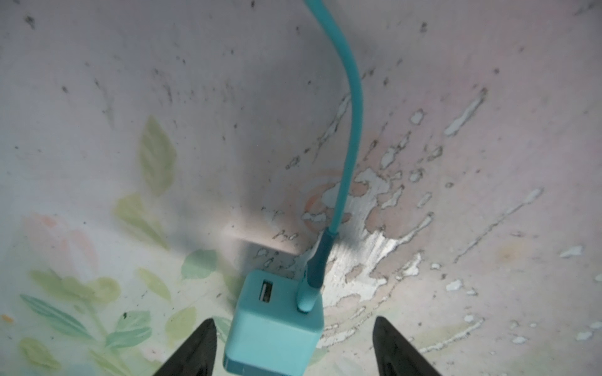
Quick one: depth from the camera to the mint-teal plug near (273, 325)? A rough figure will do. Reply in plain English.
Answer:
Close to 9 cm.
